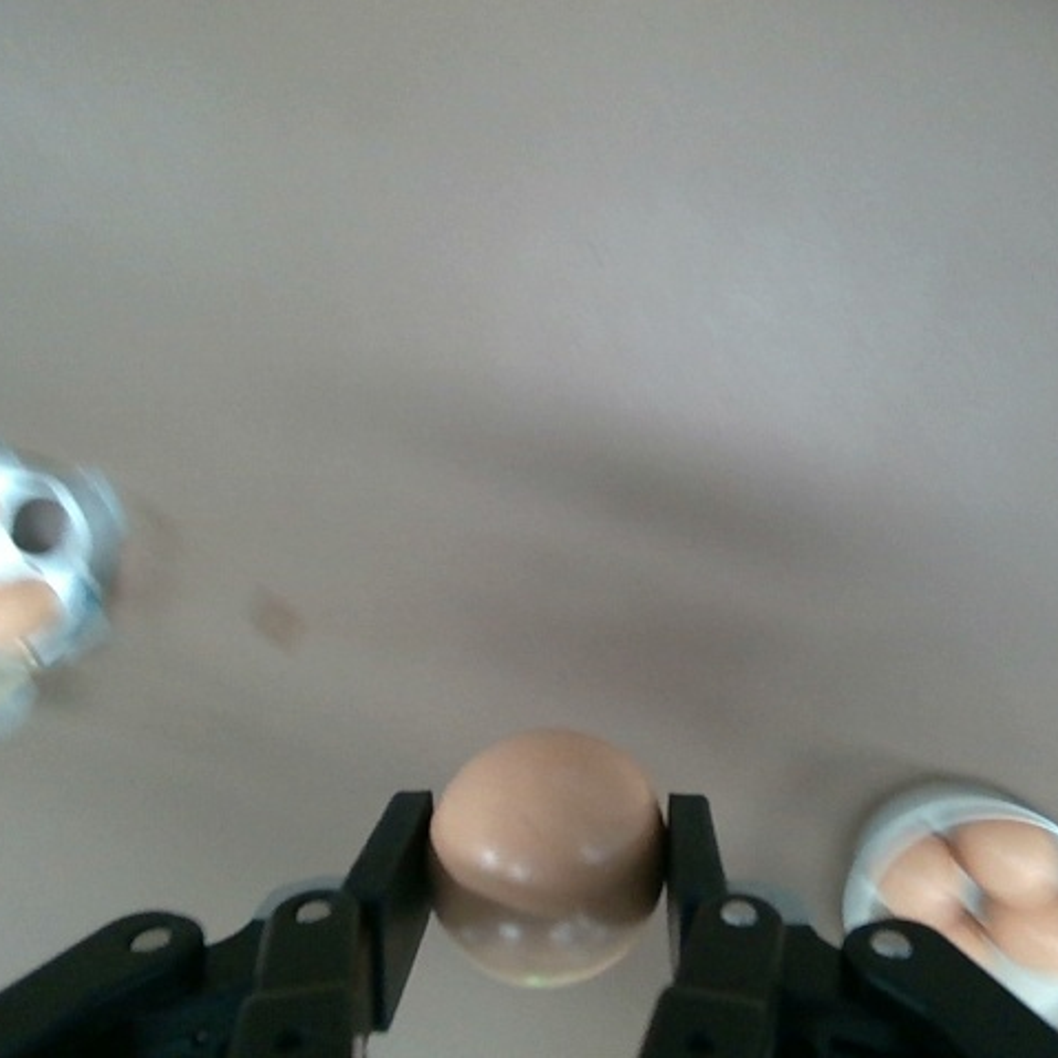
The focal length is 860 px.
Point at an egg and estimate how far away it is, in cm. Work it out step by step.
Pixel: (1014, 858)
Endpoints: (1009, 820), (1009, 902)
Size in pixels = 902 - 820 = 82 px
True size ≈ 3.7 cm
Distance from the camera = focal length × true size / size in pixels = 860 × 3.7 / 82 = 38.8 cm
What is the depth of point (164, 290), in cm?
44.7
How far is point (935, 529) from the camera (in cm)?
42.0
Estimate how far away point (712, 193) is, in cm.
40.7
